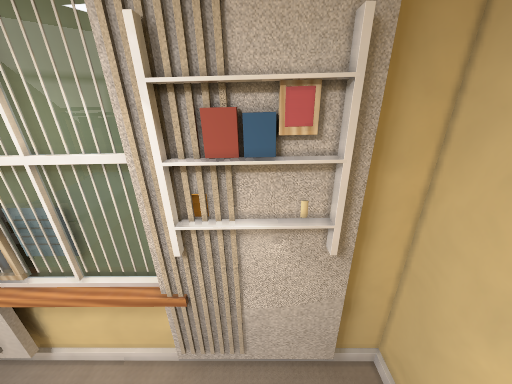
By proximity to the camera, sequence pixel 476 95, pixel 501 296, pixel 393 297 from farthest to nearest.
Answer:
pixel 393 297
pixel 476 95
pixel 501 296

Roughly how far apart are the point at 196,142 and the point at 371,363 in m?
1.874

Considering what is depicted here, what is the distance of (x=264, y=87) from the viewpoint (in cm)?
74.3

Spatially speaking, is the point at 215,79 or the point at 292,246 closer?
the point at 215,79

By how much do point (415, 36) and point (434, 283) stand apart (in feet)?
3.517

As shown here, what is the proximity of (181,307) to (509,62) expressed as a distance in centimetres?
167.9

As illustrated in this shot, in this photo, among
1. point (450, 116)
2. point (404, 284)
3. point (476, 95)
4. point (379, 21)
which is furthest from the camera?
point (404, 284)

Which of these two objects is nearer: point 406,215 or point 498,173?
point 498,173

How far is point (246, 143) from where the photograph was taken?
0.784 meters

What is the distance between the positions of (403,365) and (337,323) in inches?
19.02

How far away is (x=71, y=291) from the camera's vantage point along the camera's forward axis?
1.161 meters

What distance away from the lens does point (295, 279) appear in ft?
3.539

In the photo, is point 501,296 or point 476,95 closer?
point 501,296

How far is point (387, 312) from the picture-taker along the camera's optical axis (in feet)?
4.471

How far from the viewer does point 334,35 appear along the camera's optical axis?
68.2 centimetres

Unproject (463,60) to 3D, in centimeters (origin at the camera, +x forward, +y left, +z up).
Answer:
(82.6, -81.1, 51.4)

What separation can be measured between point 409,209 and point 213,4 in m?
1.206

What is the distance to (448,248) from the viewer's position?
0.927 m

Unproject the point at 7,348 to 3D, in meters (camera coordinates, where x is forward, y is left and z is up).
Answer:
(1.332, 1.566, -0.986)

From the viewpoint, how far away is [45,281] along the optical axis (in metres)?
1.193

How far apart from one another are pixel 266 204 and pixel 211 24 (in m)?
0.665

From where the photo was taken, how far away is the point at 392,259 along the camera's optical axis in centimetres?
120.0

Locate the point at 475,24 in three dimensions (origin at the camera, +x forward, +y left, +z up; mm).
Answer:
(782, -812, 620)
